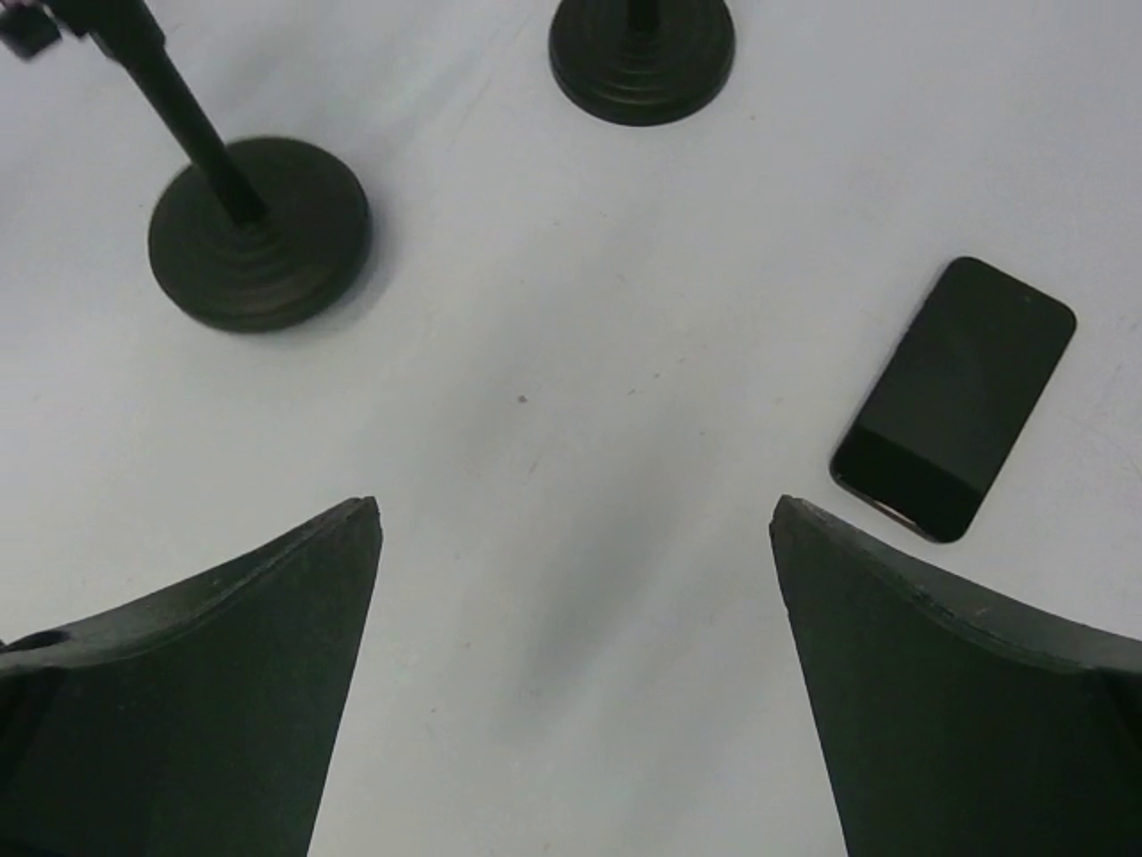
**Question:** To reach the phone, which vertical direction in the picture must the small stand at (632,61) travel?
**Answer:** down

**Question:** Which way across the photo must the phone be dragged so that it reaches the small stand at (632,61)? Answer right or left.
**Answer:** left

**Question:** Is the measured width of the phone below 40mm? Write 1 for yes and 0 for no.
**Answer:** 0

